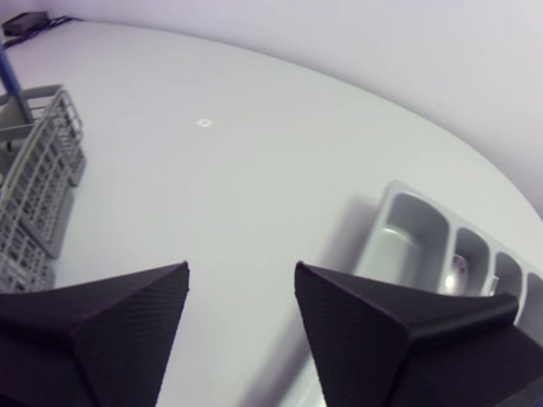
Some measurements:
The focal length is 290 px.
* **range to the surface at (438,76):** 18 in.
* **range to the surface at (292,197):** 13 in.
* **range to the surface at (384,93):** 21 in.
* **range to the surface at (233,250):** 11 in.
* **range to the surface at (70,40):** 22 in.
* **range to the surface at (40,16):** 24 in.
